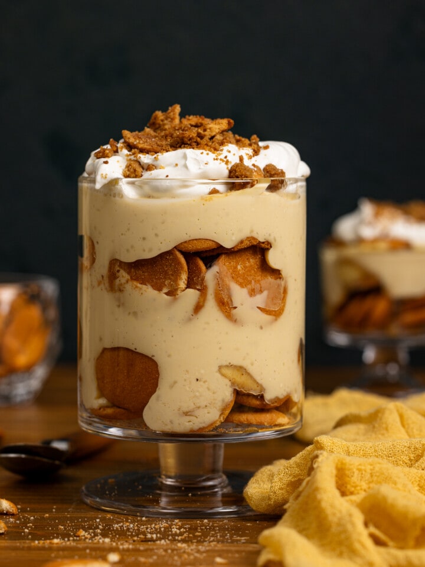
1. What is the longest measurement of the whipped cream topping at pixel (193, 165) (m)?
0.095
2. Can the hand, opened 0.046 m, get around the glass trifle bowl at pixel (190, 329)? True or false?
False.
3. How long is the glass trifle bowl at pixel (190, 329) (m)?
0.150
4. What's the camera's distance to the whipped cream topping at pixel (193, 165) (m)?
0.581
